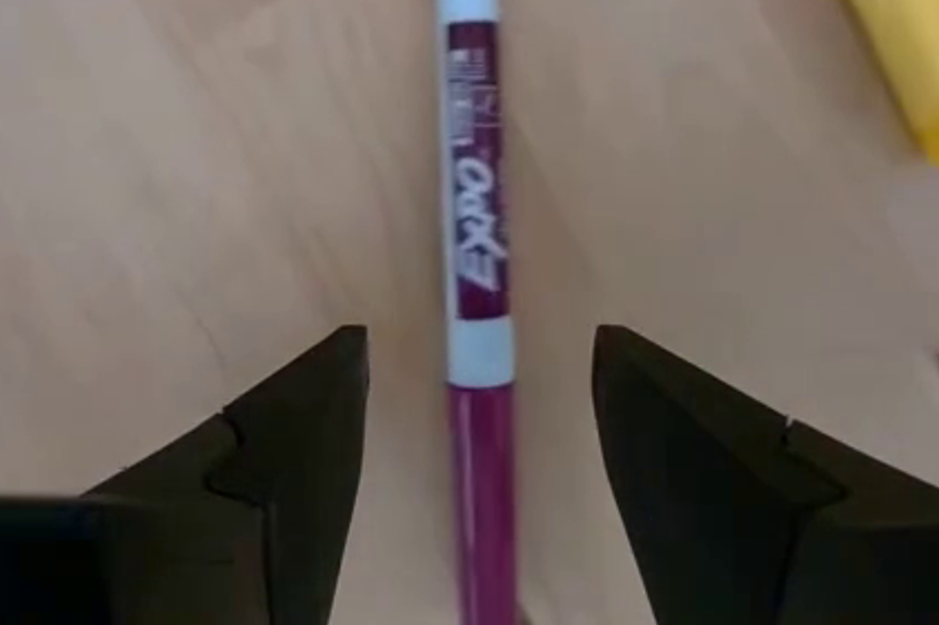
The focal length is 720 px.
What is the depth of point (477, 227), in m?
0.118
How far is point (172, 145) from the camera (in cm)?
13.2
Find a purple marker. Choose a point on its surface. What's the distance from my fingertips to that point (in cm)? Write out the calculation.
Where the fingertips would meet: pixel (484, 363), depth ≈ 11.0 cm
Purple marker: pixel (472, 230), depth ≈ 11.8 cm
Forward = object depth - fingertip depth = 11.8 - 11.0 = 0.8 cm
Right of the fingertips ≈ -0.1 cm
Down from the fingertips ≈ -2.0 cm
Distance = √(forward² + right² + down²) = √(0.8² + (-0.1)² + (-2.0)²) = 2.2 cm
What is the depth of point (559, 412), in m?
0.130
